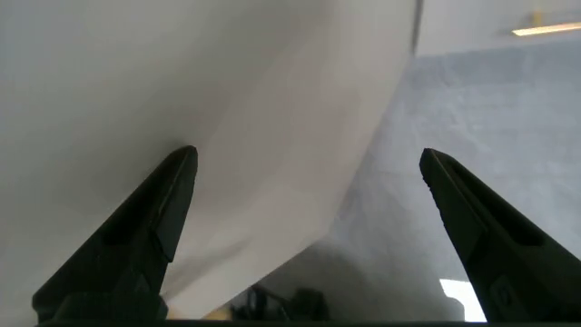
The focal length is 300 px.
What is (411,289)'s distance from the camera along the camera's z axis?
2.030 feet

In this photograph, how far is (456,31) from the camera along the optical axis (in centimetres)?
50.3

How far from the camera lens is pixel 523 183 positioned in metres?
0.612

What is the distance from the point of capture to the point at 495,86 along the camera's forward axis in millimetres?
635

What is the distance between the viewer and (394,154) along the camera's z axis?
0.672 meters

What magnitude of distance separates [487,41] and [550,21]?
8.5 cm

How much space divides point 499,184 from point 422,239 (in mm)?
202

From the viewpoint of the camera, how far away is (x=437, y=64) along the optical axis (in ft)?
2.192

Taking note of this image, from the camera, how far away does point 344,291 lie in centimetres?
66.8

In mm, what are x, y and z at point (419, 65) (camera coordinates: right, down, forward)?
(300, -224, 679)

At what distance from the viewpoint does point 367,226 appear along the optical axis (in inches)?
26.15

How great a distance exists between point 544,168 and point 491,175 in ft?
0.315

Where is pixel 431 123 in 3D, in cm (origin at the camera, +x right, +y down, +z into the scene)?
(32.1, -8.8, 66.7)

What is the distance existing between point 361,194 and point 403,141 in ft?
0.509

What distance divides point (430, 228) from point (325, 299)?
285mm

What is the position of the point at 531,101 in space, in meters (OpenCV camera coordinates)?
(0.506, -0.129, 0.614)

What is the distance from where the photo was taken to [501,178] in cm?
62.3

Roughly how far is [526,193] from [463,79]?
0.899 feet
